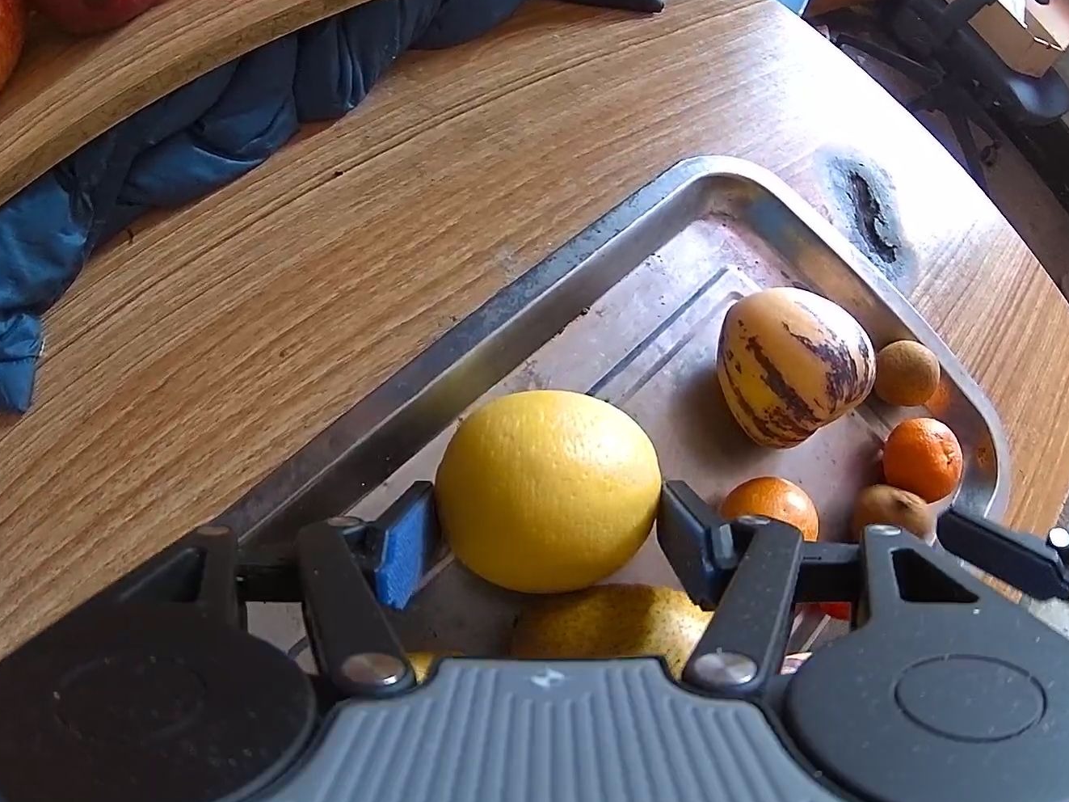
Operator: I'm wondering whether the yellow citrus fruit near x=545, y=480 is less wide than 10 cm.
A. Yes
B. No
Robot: A
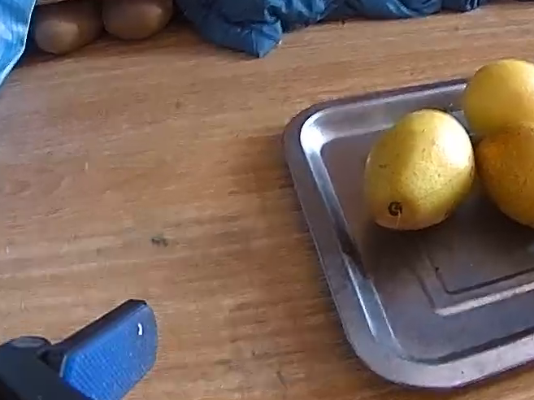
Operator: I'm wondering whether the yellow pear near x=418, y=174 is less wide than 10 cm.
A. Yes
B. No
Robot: A
